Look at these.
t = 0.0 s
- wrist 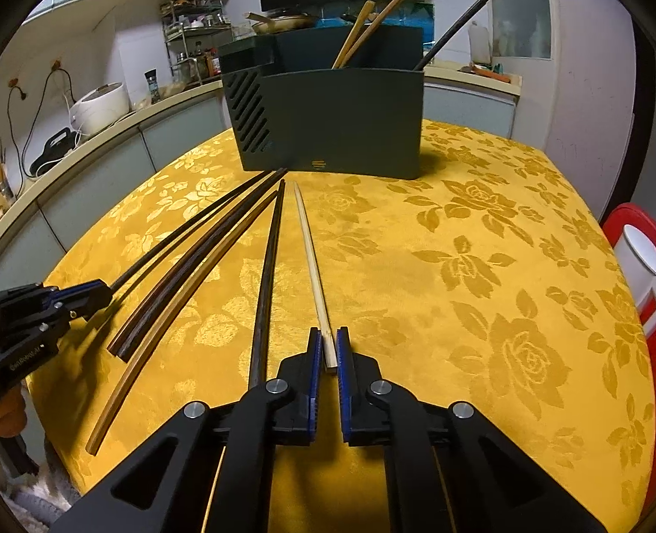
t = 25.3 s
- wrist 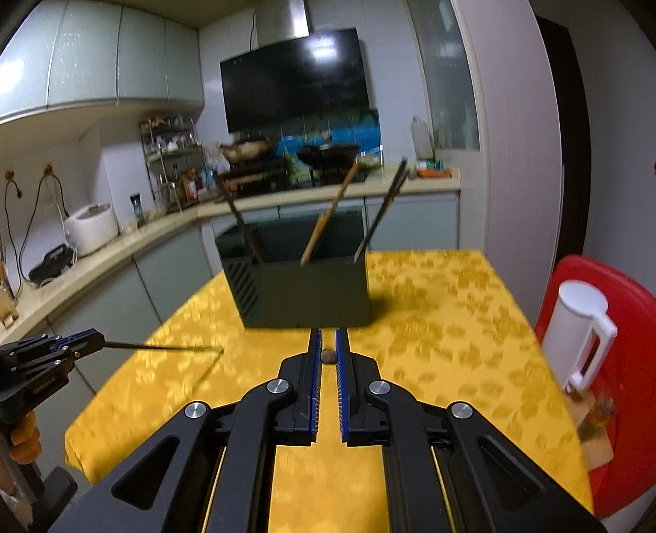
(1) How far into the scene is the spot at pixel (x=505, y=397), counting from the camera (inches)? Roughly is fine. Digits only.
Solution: 9
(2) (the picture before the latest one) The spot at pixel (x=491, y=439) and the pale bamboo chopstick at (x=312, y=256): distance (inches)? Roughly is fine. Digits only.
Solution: 6
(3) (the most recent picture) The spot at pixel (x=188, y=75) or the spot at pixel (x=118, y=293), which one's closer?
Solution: spot at pixel (x=118, y=293)
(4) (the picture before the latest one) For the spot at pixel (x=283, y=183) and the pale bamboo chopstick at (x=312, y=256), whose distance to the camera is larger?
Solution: spot at pixel (x=283, y=183)
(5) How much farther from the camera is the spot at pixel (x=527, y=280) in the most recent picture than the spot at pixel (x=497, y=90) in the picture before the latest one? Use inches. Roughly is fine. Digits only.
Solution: 6
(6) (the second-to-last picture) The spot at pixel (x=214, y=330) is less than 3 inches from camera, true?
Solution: no
